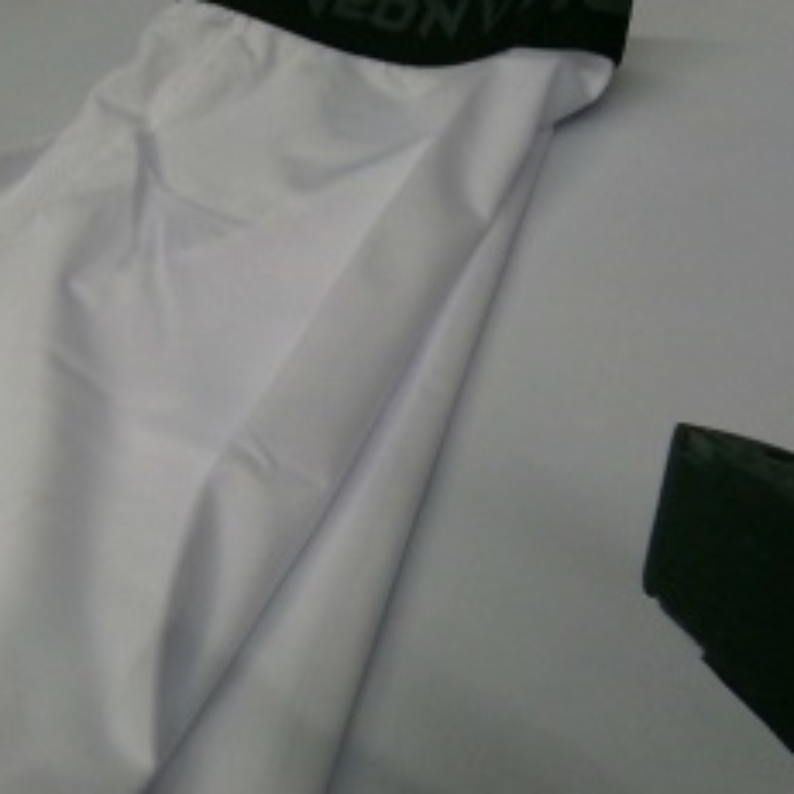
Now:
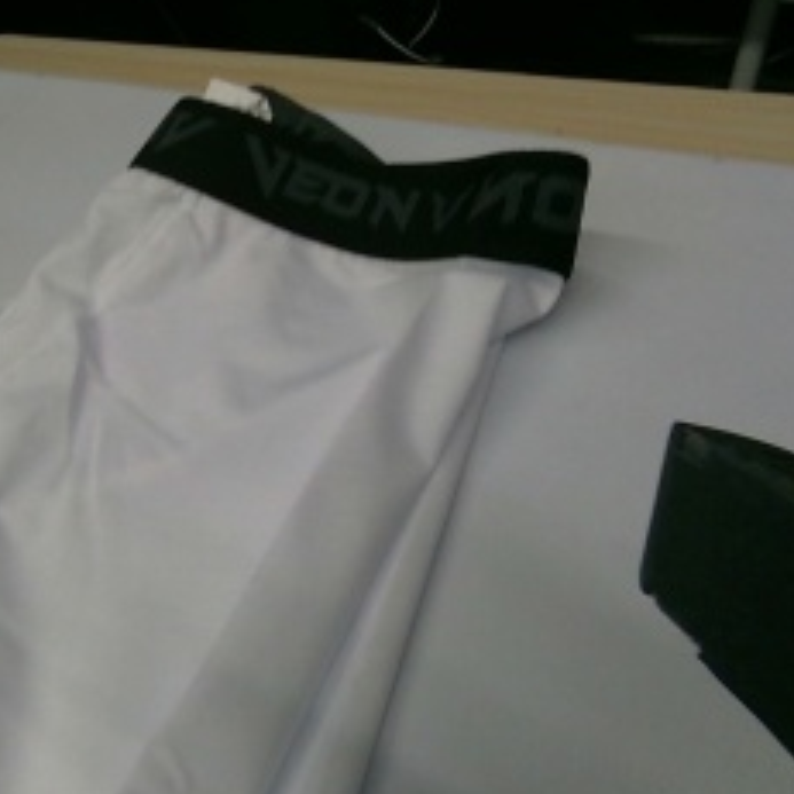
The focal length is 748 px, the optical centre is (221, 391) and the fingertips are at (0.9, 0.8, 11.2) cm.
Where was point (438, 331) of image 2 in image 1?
[490, 110]
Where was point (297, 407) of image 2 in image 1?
[353, 185]
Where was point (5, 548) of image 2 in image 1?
[81, 313]
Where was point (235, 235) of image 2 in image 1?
[285, 54]
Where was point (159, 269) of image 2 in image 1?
[212, 88]
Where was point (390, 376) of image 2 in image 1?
[443, 153]
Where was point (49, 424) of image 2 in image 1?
[115, 216]
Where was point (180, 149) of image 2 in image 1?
out of view
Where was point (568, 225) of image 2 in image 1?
[620, 6]
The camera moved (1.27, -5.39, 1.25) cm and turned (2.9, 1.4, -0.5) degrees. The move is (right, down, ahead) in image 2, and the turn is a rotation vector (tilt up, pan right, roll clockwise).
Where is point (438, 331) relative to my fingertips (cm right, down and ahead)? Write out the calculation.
Same point in image 1: (490, 110)
Lens distortion: small
Without the rotation = (490, 110) rotated by (-2.9, -1.4, 0.5) degrees = (467, 157)
Disparity in y = 157 - 331 = -174 px
Pixels from centre = 157 - 391 = -234 px
Depth = (focal length × move down - pixels from centre × move ahead) / disparity = (748 × (-5.39) - (-234) × 1.25) / (-174) = (-4031.72 - (-292.5)) / (-174) = -3739.22 / (-174) = 21.5 cm
Right of the camera = (x - centre x) × depth / focal length = (438 - 221) × 21.5 / 748 = 6.2 cm
Down from the camera = (y - centre y) × depth / focal length = (331 - 391) × 21.5 / 748 = -1.7 cm
Offset = (right, down, depth) - fingertips = (6.2, -1.7, 21.5) - (0.9, 0.8, 11.2) = (5.3, -2.5, 10.3) cm
Between the fingers? no
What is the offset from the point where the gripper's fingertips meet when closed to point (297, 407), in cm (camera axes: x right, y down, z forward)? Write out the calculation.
Same point in image 1: (353, 185)
Lens distortion: small
Without the rotation = (353, 185) rotated by (-2.9, -1.4, 0.5) degrees = (334, 227)
Disparity in y = 227 - 407 = -180 px
Pixels from centre = 227 - 391 = -164 px
Depth = (focal length × move down - pixels from centre × move ahead) / disparity = (748 × (-5.39) - (-164) × 1.25) / (-180) = (-4031.72 - (-205)) / (-180) = -3826.72 / (-180) = 21.3 cm
Right of the camera = (x - centre x) × depth / focal length = (297 - 221) × 21.3 / 748 = 2.2 cm
Down from the camera = (y - centre y) × depth / focal length = (407 - 391) × 21.3 / 748 = 0.5 cm
Offset = (right, down, depth) - fingertips = (2.2, 0.5, 21.3) - (0.9, 0.8, 11.2) = (1.3, -0.3, 10.1) cm
Between the fingers? no
